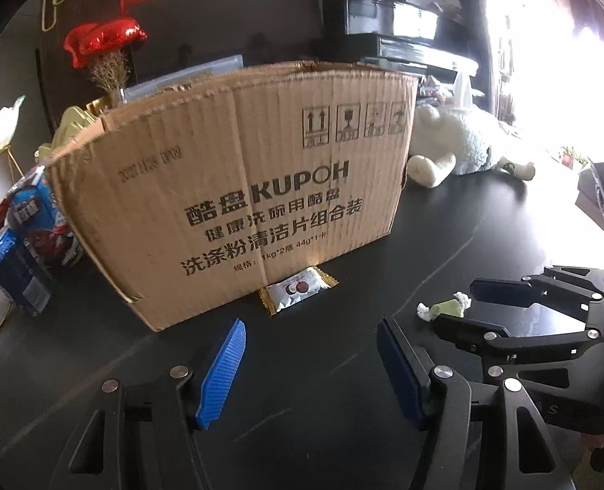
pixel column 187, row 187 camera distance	11.7 centimetres
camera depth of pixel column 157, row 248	12.9 centimetres
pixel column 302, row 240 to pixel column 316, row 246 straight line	1.8 centimetres
